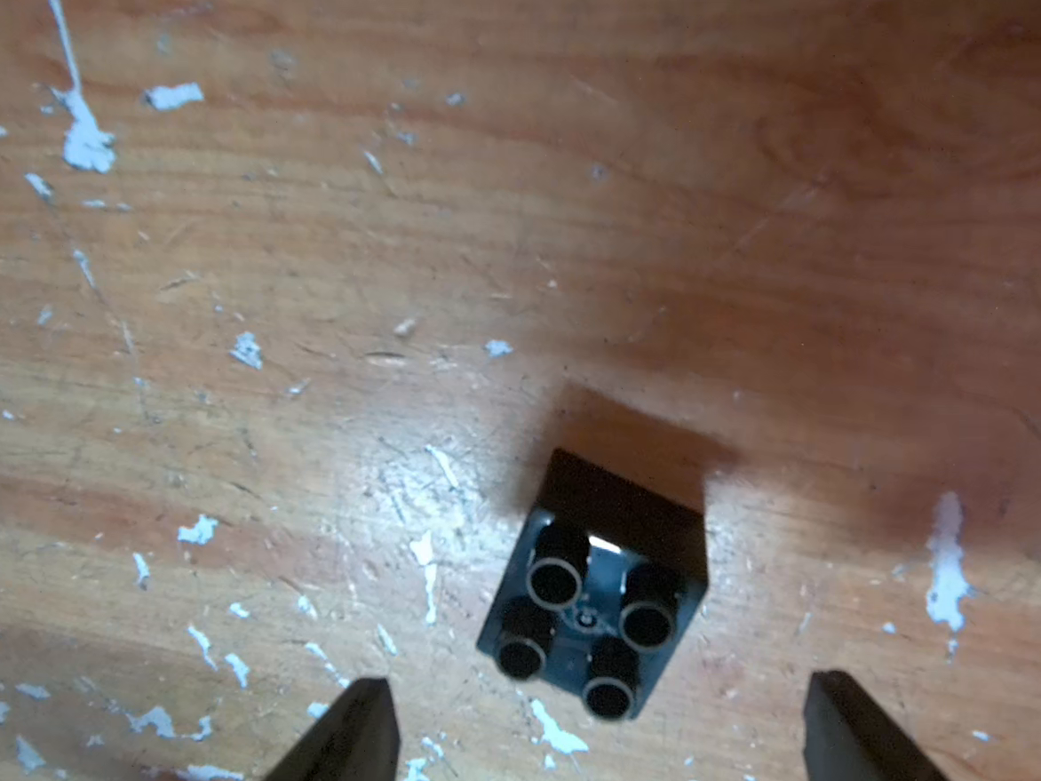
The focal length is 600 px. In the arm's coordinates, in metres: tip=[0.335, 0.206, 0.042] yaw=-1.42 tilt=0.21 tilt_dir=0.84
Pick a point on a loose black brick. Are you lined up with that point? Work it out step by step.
Loose black brick: at (595, 609)
Going straight down, the gripper lands at: (610, 668)
Offset right in the image ~ -0.003 m
Offset up in the image ~ 0.009 m
Image right, in the arm's axes = (cos(yaw), sin(yaw)) = (cos(-1.42), sin(-1.42)) = (0.150, -0.989)
Image up, in the arm's axes = (-sin(yaw), cos(yaw)) = (0.989, 0.150)
Move = offset right * image right + offset up * image up = -0.003 * (0.150, -0.989) + 0.009 * (0.989, 0.150) = (0.008, 0.004) m
New position = tip + move = (0.335, 0.206) + (0.008, 0.004) = (0.343, 0.210) m
Distance to move = sqrt(0.008**2 + 0.004**2) = 0.009 m
Lined up (within 0.02 m)? 0.009 < 0.02, so yes
